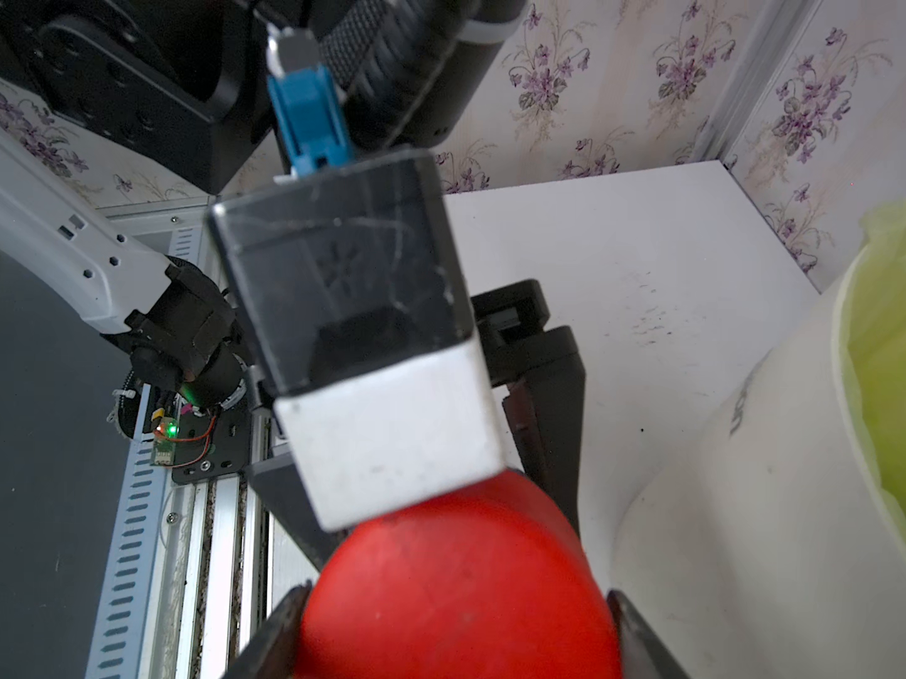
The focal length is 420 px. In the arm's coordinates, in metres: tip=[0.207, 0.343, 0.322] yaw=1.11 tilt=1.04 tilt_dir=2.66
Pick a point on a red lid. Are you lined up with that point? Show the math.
Red lid: at (457, 649)
Spot straight below the gripper: (462, 614)
Error right in the image ≈ -0.001 m
Error up in the image ≈ -0.006 m
Image right, in the arm's axes = (cos(yaw), sin(yaw)) = (cos(1.11), sin(1.11)) = (0.445, 0.896)
Image up, in the arm's axes = (-sin(yaw), cos(yaw)) = (-0.896, 0.445)
Move = error right × image right + error up × image up = -0.001 × (0.445, 0.896) + (-0.006) × (-0.896, 0.445) = (0.005, -0.004) m
Goal = tip + move = (0.207, 0.343) + (0.005, -0.004) = (0.212, 0.339) m
Distance to move = √(0.005² + (-0.004)²) = 0.006 m
Lined up (within 0.02 m)? 0.006 < 0.02, so yes
